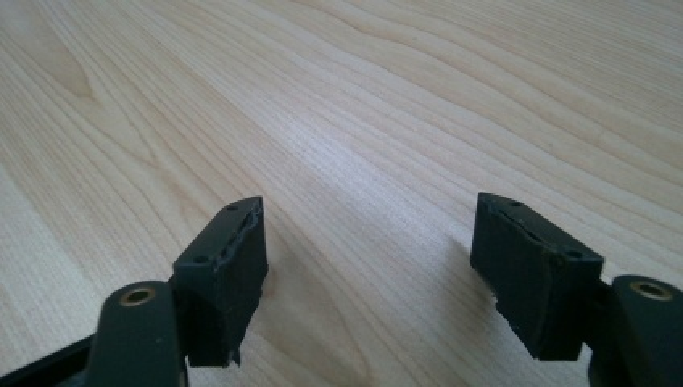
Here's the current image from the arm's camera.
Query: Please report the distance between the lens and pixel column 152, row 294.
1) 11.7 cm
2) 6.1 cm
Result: 2
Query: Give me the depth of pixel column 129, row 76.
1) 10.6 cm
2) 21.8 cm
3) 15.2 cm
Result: 3
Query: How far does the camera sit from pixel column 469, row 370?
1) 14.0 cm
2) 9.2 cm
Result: 2
